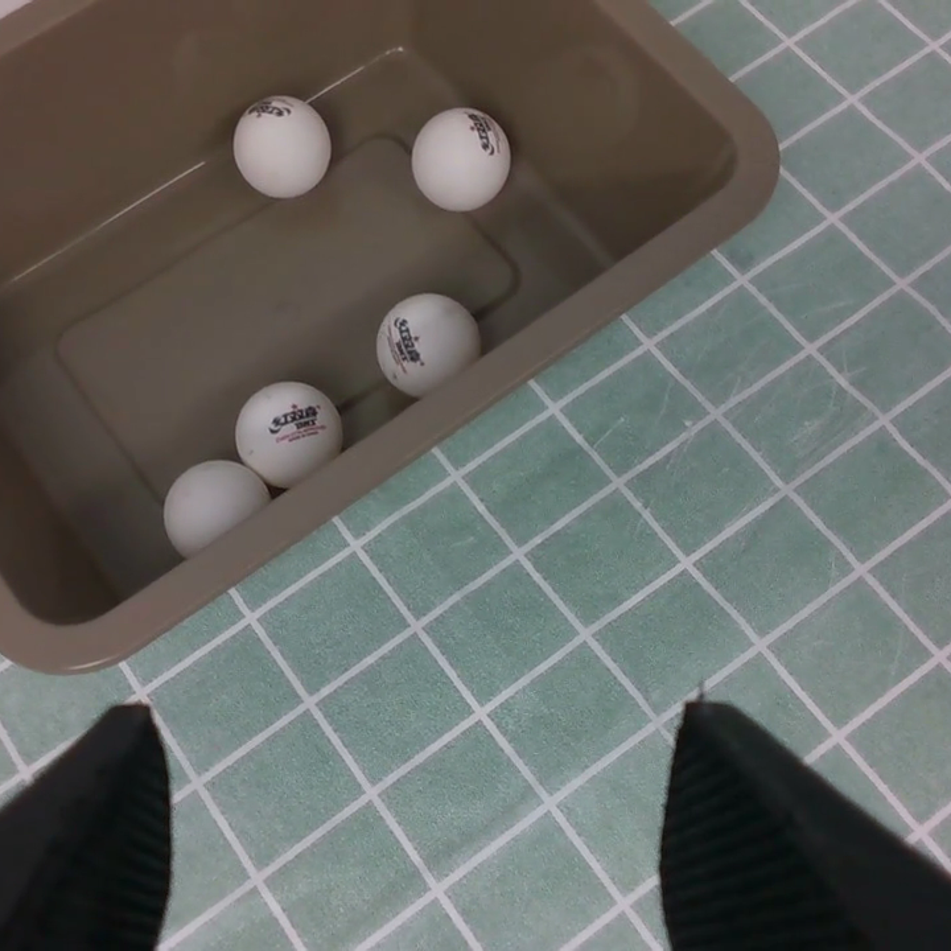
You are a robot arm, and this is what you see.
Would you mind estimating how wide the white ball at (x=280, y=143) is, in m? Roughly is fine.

0.04 metres

